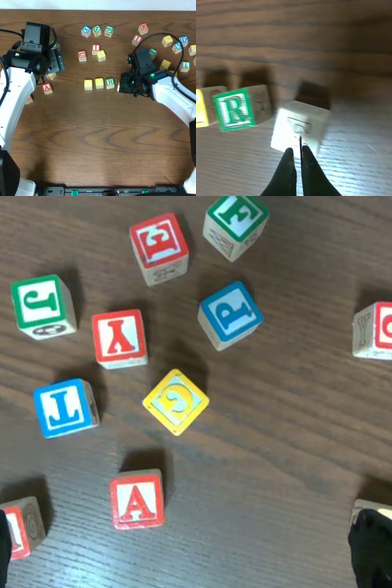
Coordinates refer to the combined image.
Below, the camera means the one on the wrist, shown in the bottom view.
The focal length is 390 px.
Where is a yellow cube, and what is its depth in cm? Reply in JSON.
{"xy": [175, 403], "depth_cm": 23.4}
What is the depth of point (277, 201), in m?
0.275
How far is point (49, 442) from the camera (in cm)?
26.1
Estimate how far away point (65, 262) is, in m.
0.270
